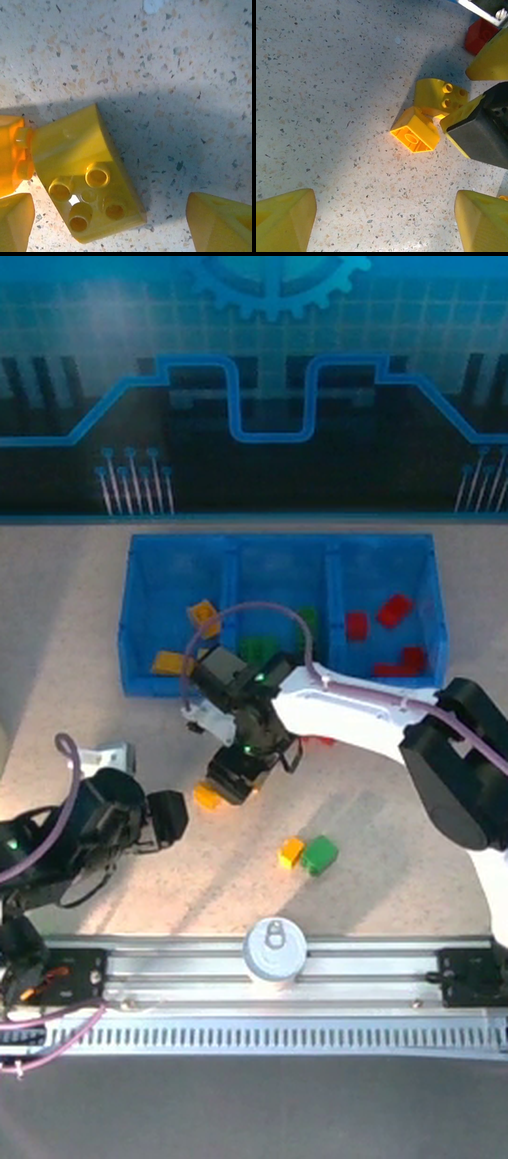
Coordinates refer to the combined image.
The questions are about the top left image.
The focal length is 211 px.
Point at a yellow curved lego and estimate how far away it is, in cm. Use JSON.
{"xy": [87, 174], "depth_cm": 8.0}
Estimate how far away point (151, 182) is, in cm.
10.5
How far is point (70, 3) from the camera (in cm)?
8.5
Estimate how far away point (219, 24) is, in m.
0.09
